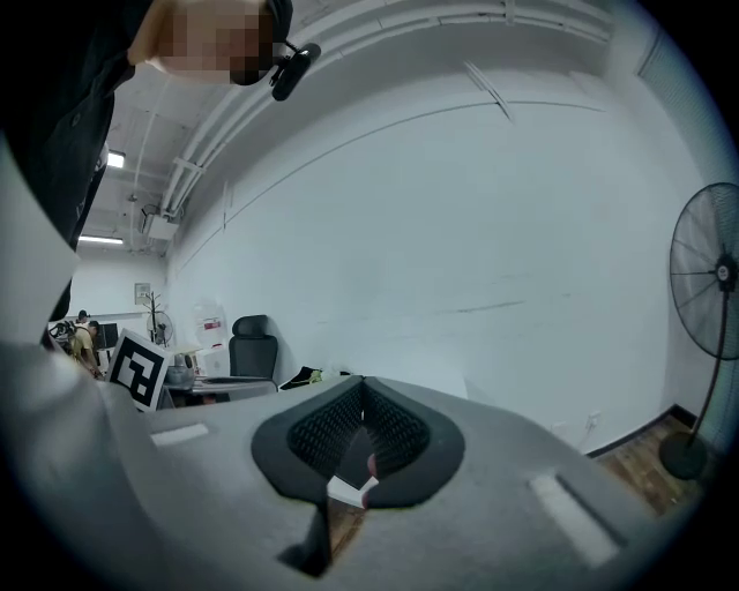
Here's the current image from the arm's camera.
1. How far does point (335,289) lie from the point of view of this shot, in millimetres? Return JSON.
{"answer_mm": 935}
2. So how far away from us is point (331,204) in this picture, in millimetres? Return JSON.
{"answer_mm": 937}
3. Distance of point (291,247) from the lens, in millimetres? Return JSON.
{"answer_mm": 1065}
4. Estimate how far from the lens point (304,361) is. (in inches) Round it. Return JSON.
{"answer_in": 41}
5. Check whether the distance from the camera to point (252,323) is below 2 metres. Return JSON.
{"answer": true}
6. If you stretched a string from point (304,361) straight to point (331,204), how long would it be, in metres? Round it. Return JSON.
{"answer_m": 0.98}
